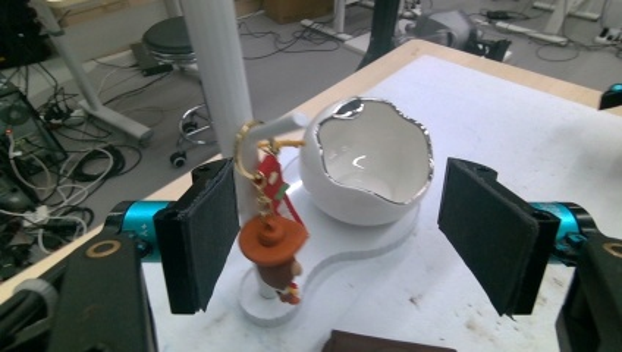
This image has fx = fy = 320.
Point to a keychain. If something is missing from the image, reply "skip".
(272, 235)
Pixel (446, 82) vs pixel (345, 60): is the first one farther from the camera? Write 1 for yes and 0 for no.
0
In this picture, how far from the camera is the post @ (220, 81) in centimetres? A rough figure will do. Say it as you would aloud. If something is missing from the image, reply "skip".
fourteen centimetres
